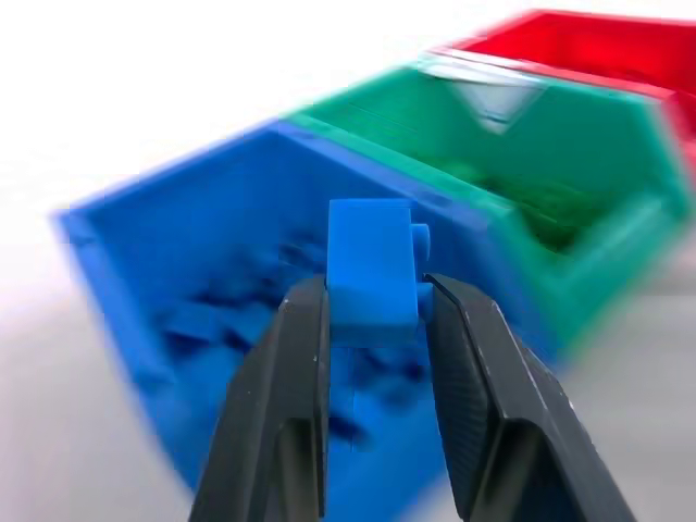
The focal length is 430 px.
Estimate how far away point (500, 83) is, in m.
0.279
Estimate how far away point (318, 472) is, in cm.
6.2
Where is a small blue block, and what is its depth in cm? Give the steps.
Pixel: (370, 262)
Edge pixels: (326, 271), (416, 274)
Size in the image = sqrt((416 - 326)^2 + (274 - 271)^2) = 90 px
Real size: about 1.9 cm
Distance = focal length * real size / size in the image = 430 * 1.9 / 90 = 9.1 cm
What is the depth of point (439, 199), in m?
0.175
